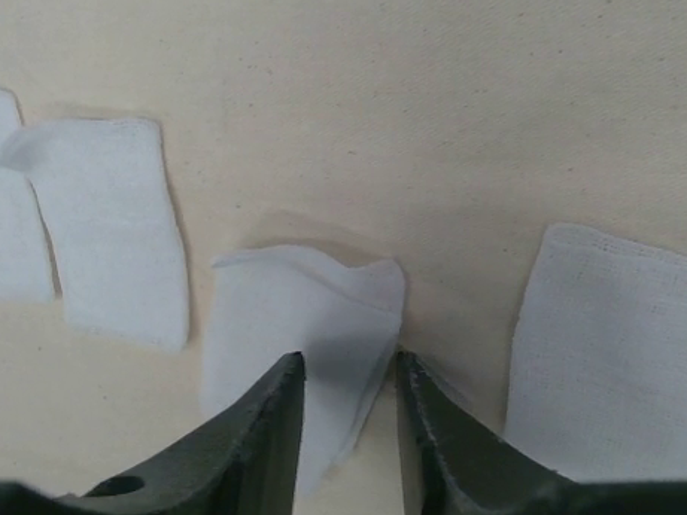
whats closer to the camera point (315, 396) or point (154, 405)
point (315, 396)
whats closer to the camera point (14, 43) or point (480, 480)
point (480, 480)
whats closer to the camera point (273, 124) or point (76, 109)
point (273, 124)
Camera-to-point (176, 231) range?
16.1 centimetres
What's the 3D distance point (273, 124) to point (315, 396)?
7.3 centimetres
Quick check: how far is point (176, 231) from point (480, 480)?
11.4 centimetres
